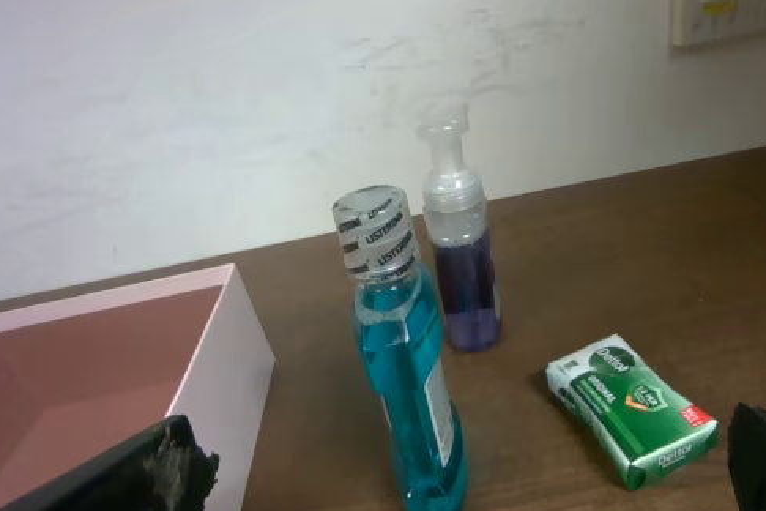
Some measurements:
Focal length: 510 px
> Tell me whether the mouthwash bottle @ (x=399, y=325) is left or right of the end effector.
Left.
> how far away is the mouthwash bottle @ (x=399, y=325) from the camera in this shot
Give it in cm.
Approximately 21.3 cm.
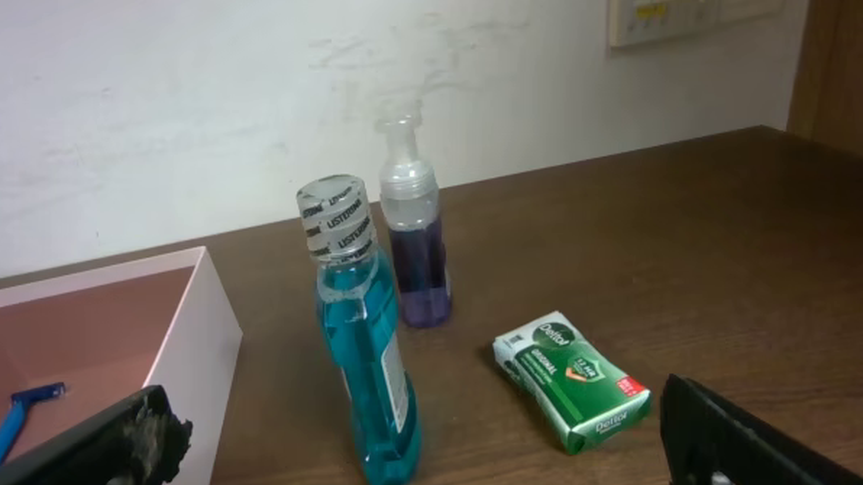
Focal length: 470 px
> Tell me whether the bottle @ (x=358, y=304) is left or right of the end effector.
Left.
> how far away is the bottle @ (x=358, y=304) from the camera in this shot
Give it in cm.
Approximately 21.2 cm.
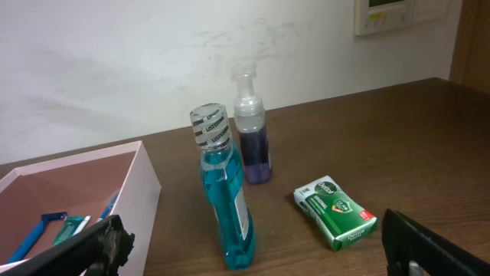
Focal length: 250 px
> Tell me whether the mouthwash bottle @ (x=220, y=164) is left or right of the end effector.
Left.
> how far away is the mouthwash bottle @ (x=220, y=164) from the camera in this shot
Give it in cm.
Approximately 21.3 cm.
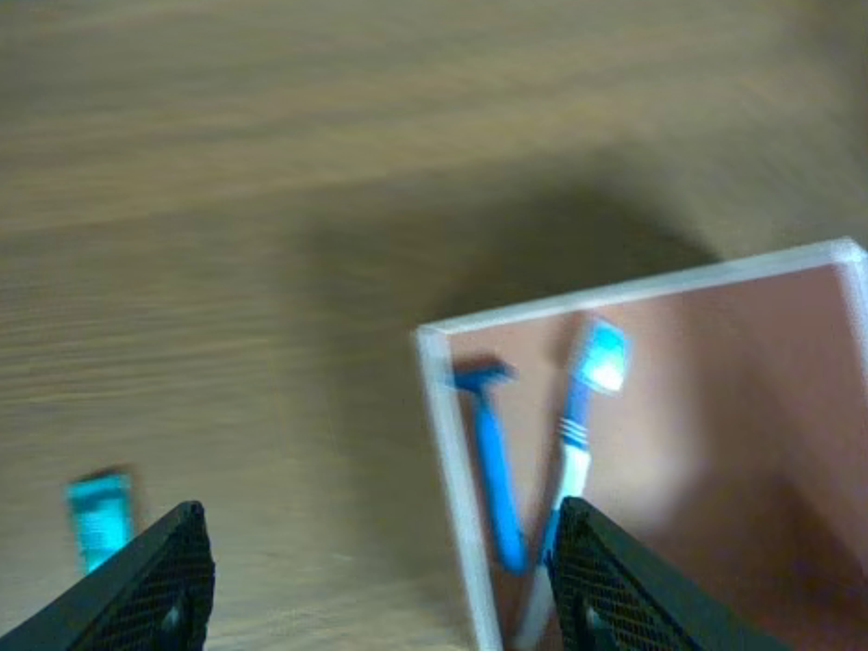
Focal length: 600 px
> Tell me whether the blue razor @ (x=479, y=379) is left or right of the end effector.
Right.
> how far away is the blue razor @ (x=479, y=379) from the camera in this shot
Give it in cm.
Approximately 34.6 cm.
